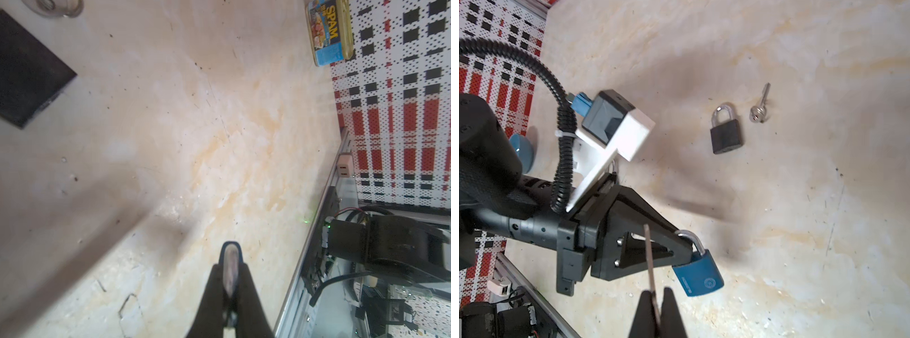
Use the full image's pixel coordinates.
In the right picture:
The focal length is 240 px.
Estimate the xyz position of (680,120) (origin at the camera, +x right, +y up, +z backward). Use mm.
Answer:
(-7, 60, -318)

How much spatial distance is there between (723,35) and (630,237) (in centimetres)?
24.9

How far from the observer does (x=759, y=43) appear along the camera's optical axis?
0.271 meters

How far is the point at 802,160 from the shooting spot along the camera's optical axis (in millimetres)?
230

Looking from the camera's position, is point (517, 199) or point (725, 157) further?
point (725, 157)

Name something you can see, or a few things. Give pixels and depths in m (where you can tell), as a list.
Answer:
- blue padlock (699, 274): 0.211 m
- key (649, 257)
- desk (839, 265): 0.204 m

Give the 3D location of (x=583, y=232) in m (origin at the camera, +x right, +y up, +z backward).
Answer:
(-0.072, -0.043, -0.158)

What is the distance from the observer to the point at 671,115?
32.8 centimetres

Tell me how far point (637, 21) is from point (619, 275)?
1.280 ft

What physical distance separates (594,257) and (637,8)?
0.402 m

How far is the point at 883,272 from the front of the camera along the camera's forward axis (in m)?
0.190

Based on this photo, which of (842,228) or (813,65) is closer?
(842,228)

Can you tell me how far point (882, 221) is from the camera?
19.5 cm

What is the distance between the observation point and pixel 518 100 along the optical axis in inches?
26.76

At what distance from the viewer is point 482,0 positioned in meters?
0.594

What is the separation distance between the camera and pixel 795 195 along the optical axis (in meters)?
0.229

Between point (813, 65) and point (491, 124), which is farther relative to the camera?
point (813, 65)

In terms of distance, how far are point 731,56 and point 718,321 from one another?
27.6cm
